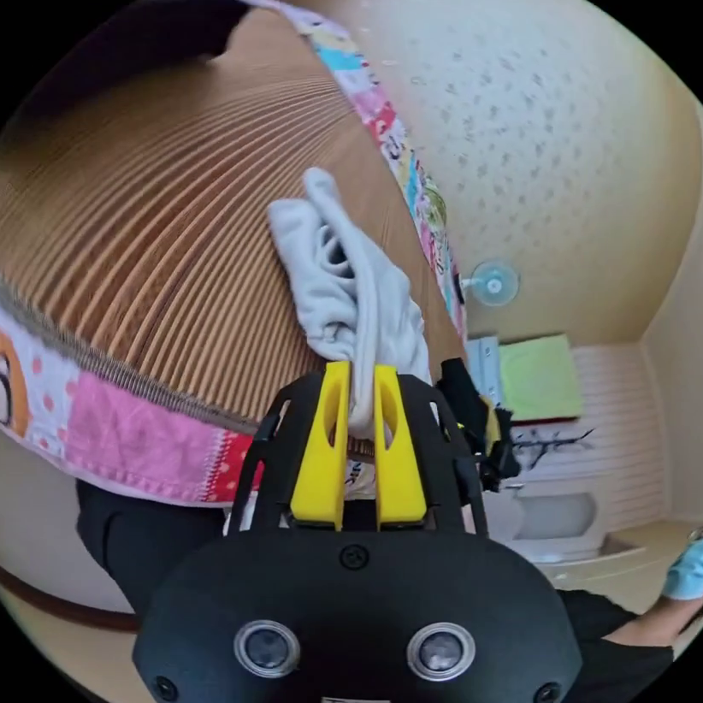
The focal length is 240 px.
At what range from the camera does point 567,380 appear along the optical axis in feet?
6.528

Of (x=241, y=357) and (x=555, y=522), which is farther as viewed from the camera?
(x=555, y=522)

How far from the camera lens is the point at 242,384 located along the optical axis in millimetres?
217

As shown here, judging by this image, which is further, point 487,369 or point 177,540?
point 487,369

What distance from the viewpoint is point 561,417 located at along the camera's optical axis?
201.2cm

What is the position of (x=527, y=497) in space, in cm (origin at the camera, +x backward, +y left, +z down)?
(-186.9, -189.5, 154.8)

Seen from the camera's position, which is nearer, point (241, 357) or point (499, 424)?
point (241, 357)

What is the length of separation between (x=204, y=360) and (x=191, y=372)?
0.055 ft

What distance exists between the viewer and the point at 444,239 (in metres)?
1.474

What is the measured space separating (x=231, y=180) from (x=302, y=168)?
0.519 feet

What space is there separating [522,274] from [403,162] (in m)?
1.533

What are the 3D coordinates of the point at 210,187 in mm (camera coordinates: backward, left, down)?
(-195, 147, -172)

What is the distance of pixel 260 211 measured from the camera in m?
0.253

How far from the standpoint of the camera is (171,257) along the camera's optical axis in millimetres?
165

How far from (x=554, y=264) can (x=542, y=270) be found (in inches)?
4.95

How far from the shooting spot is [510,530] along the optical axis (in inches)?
69.11

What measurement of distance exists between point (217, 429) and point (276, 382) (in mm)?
83

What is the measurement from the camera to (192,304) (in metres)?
0.183

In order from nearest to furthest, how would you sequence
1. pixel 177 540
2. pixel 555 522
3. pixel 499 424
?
pixel 177 540, pixel 499 424, pixel 555 522

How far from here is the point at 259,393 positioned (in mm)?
232

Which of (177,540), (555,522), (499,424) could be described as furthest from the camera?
(555,522)

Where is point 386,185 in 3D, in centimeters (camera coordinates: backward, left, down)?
(-66.3, -10.3, -53.0)

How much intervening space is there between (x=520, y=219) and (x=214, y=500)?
6.929ft
